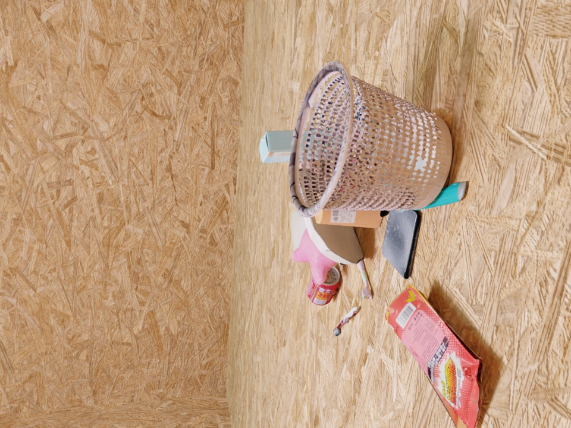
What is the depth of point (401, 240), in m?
0.945
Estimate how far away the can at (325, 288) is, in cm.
132.0
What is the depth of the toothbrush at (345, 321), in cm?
124.3
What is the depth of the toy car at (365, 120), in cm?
106.3
